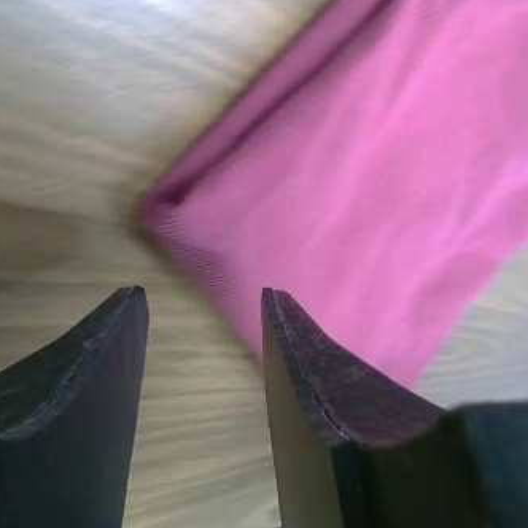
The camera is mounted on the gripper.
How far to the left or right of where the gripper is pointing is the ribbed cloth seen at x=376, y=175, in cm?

5.6 centimeters to the right, more or less.

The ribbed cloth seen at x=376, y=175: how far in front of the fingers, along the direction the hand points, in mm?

Close to 64 millimeters.

